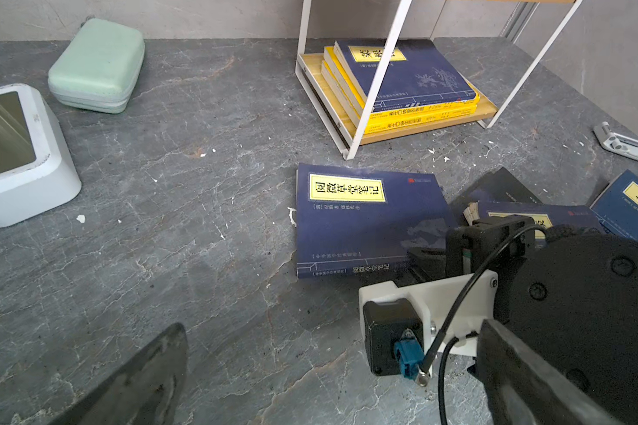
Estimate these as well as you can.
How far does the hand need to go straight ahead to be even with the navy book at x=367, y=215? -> 21 cm
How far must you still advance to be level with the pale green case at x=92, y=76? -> 30 cm
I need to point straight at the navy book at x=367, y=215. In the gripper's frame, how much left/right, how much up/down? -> right: 4 cm, then down: 10 cm
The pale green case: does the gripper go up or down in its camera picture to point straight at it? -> up
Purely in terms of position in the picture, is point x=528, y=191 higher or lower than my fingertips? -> higher
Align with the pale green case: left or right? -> left
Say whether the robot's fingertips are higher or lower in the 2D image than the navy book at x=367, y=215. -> lower
